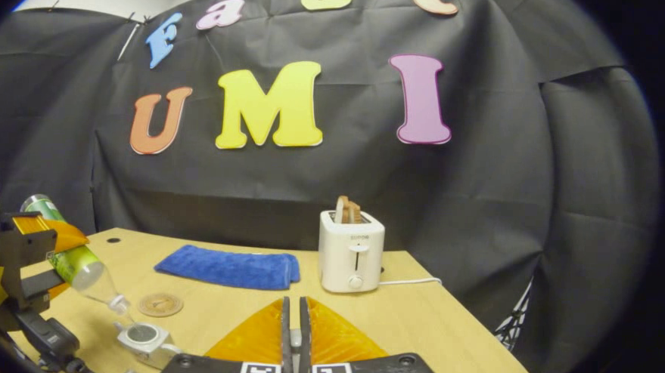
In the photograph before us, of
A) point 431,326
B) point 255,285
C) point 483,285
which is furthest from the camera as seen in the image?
point 483,285

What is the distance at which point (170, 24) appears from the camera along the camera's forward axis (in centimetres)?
76.7

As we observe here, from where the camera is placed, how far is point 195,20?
74.5 cm

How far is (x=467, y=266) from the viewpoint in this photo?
614mm

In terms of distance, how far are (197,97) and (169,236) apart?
60.1 cm

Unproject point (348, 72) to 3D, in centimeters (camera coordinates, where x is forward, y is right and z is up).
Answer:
(65.7, 5.9, 38.5)

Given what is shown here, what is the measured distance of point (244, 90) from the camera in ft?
2.309

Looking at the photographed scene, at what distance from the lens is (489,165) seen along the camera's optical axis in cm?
58.5

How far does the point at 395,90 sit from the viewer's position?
62.1 centimetres

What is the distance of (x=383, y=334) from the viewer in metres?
0.318

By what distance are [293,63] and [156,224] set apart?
82.5 cm

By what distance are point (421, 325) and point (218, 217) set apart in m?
0.668

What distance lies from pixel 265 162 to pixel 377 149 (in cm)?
32.8

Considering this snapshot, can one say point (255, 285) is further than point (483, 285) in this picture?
No

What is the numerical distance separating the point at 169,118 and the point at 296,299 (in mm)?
829

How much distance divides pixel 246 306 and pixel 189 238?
1.572ft

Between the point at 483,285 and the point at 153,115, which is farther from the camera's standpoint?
the point at 153,115

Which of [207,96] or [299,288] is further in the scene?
[207,96]

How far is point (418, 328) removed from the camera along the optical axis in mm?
327

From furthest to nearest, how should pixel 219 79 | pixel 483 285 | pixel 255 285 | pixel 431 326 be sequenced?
pixel 219 79 > pixel 483 285 > pixel 255 285 > pixel 431 326

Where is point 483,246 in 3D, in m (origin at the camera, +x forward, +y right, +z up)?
(0.602, 0.455, -0.195)

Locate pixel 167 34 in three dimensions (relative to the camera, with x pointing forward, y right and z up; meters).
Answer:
(0.766, -0.776, 0.890)

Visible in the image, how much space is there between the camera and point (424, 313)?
37.0 centimetres
